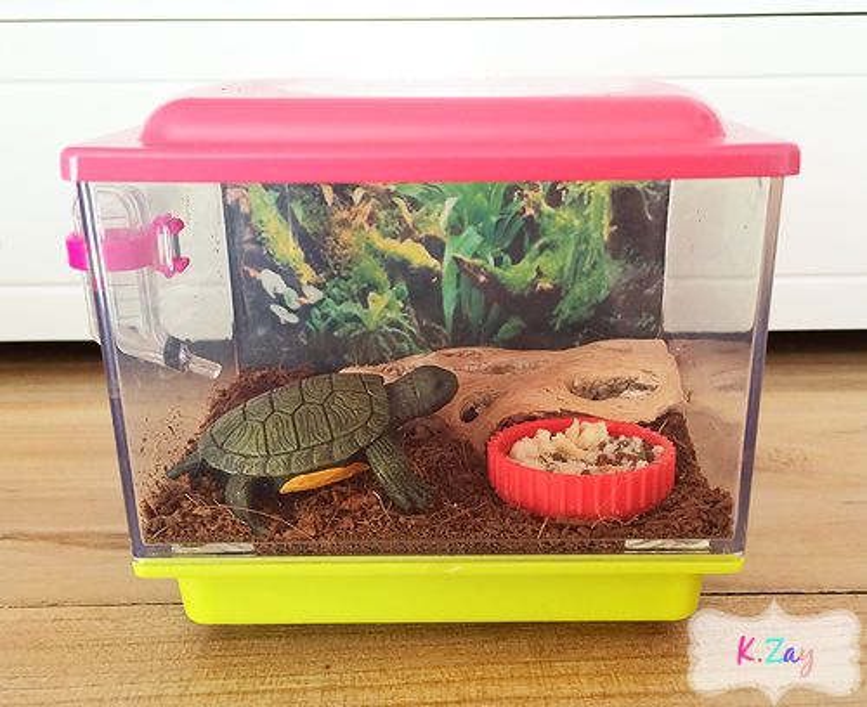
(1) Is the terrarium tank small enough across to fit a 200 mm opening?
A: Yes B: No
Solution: A: Yes
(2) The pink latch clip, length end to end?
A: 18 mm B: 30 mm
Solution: A: 18 mm
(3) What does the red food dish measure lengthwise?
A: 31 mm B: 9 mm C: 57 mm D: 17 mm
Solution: A: 31 mm
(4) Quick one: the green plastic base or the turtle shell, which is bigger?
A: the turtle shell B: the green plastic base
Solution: B: the green plastic base
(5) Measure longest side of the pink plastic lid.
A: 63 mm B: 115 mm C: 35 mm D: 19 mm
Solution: B: 115 mm
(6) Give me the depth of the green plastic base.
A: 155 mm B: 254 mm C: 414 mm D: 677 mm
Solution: B: 254 mm
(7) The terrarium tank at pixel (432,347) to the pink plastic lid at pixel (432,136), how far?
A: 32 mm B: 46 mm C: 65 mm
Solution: B: 46 mm
